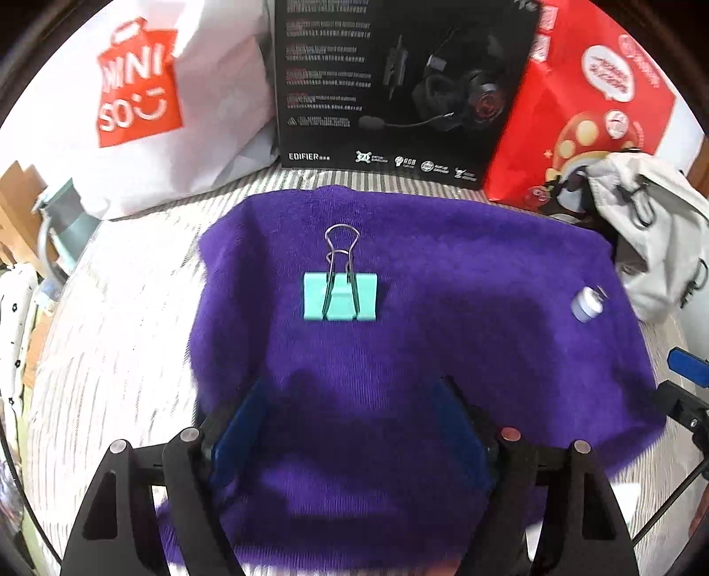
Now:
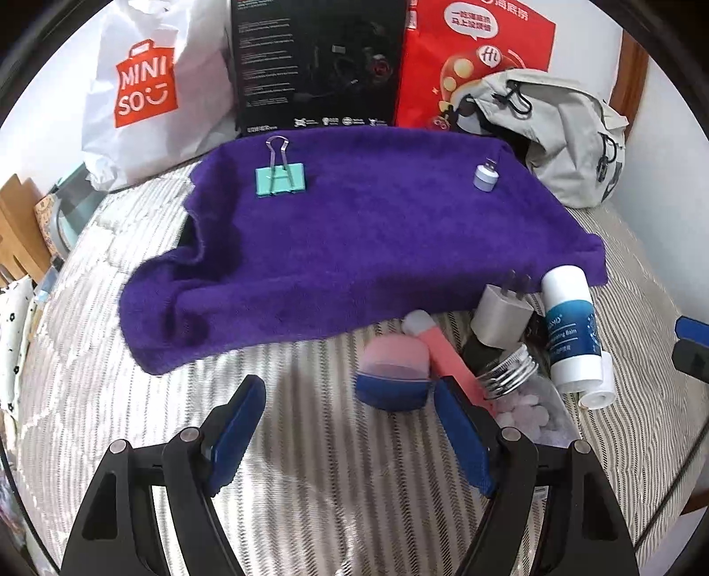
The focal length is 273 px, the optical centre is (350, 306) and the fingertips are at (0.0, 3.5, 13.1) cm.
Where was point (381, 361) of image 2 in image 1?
out of view
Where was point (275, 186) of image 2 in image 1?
[332, 308]
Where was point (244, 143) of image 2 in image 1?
[282, 205]
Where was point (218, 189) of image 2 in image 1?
[240, 308]
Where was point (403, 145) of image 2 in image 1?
[505, 236]
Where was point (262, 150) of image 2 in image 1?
[312, 230]
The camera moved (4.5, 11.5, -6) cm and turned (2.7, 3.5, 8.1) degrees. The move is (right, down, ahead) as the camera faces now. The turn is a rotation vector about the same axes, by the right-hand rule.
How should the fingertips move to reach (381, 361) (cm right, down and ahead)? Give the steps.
Match in image 1: out of view, so can't triangulate
Estimated depth ≈ 13.2 cm
Right of the camera = (x − centre x) × depth ÷ focal length = (381 − 350) × 13.2 ÷ 273 = 1.5 cm
Down from the camera = (y − centre y) × depth ÷ focal length = (361 − 306) × 13.2 ÷ 273 = 2.7 cm
Offset = (right, down, depth) − fingertips = (1.5, 2.7, 13.2) − (0.0, 3.5, 13.1) = (1.5, -0.8, 0.1) cm
If I closed now, would that point be between the fingertips? yes
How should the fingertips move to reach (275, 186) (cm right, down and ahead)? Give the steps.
Match in image 1: (332, 308)
Lens distortion: too large to triangulate
Estimated depth ≈ 21.4 cm
Right of the camera ≈ -6.5 cm
Down from the camera ≈ -10.5 cm
Offset = (right, down, depth) − fingertips = (-6.5, -10.5, 21.4) − (0.0, 3.5, 13.1) = (-6.5, -14.0, 8.3) cm
If I closed now, would that point be between the fingertips? no
